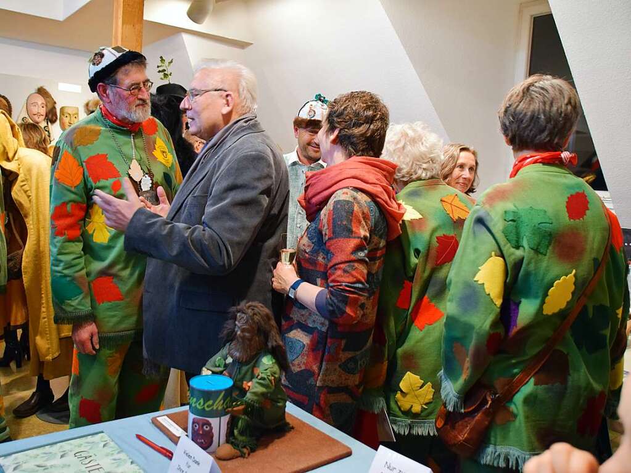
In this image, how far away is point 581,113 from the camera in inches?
141

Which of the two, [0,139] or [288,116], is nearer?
[0,139]

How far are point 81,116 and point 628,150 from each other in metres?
4.39

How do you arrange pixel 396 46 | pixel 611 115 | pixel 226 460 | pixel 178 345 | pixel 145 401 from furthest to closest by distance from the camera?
1. pixel 396 46
2. pixel 611 115
3. pixel 145 401
4. pixel 178 345
5. pixel 226 460

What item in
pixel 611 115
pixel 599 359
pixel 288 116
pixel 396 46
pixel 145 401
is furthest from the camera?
pixel 288 116

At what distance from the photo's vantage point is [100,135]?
1.99 metres

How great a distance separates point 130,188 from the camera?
62.6 inches

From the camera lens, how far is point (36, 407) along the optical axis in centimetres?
314

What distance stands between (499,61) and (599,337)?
9.50ft

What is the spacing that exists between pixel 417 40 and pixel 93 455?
308 cm

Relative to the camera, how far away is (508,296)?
1.31 m

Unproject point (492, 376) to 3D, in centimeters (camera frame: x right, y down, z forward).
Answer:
(41, 32, 132)

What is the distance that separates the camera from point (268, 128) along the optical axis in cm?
507

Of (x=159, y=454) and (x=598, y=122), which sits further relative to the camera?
(x=598, y=122)

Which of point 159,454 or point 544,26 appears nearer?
point 159,454

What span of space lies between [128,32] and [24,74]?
87.2 inches

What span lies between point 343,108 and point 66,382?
295cm

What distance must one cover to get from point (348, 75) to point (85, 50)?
2655mm

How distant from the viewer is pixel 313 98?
4457 mm

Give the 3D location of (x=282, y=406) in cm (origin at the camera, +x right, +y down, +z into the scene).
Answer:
(-6, 33, 112)

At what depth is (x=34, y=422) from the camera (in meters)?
2.99

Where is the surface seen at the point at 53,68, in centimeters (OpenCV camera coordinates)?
(-227, -145, 497)

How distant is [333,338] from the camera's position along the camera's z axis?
1570 mm
